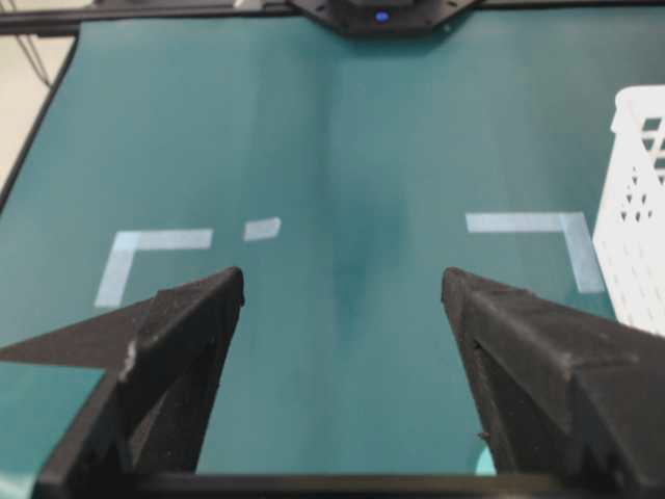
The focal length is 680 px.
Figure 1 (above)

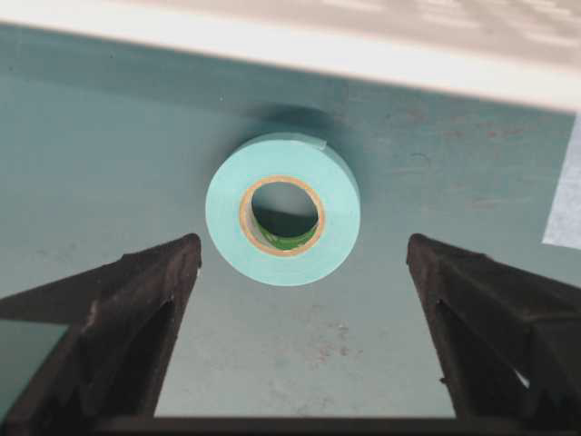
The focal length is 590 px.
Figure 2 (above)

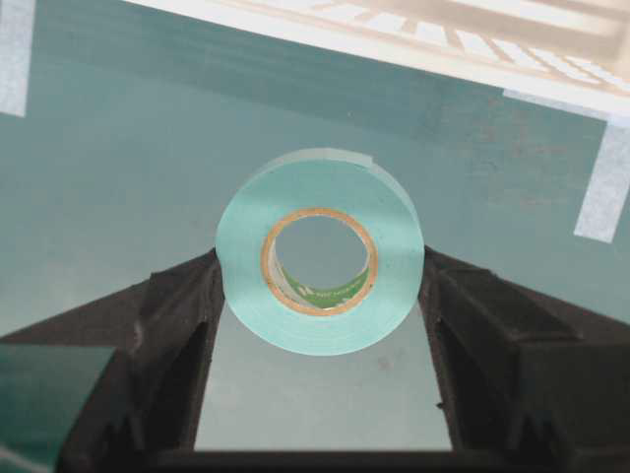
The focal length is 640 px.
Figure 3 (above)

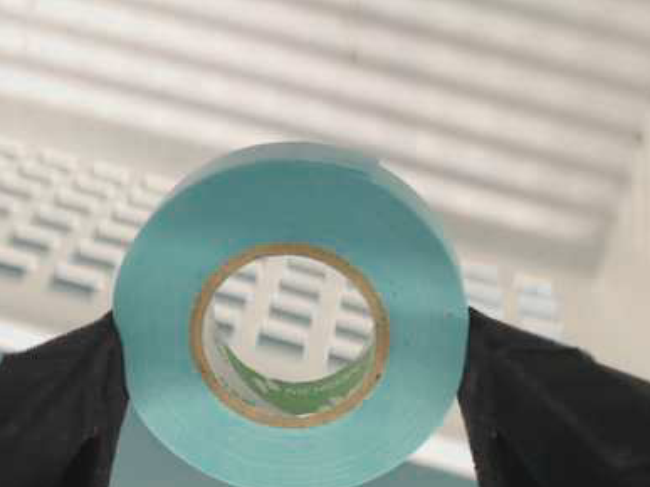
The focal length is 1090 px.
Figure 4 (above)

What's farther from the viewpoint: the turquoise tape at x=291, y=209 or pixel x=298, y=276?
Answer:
Pixel x=298, y=276
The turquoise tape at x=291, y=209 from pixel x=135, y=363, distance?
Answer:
3 centimeters
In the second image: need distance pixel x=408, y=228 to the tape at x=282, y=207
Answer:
5 centimeters
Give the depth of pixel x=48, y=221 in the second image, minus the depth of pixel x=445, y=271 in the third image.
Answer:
9 centimeters
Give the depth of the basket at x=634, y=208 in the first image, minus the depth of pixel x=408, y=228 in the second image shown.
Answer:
19 centimeters
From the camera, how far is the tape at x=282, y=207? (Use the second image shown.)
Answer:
21 centimeters
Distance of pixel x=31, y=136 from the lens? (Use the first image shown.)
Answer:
59 centimeters
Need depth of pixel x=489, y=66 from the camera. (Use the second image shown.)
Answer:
7 centimeters
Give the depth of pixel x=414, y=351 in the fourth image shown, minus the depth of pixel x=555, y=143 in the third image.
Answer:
-13 centimeters
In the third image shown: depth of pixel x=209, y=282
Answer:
13 centimeters
